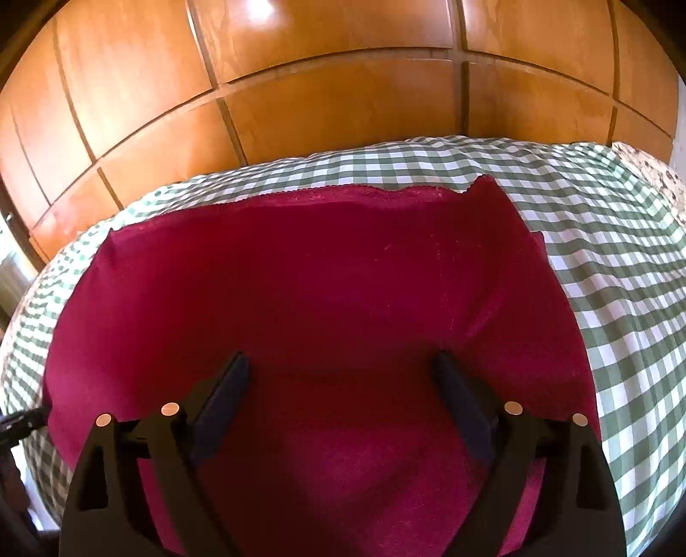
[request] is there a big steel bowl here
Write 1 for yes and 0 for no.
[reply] 0
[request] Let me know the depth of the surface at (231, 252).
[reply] 164 millimeters
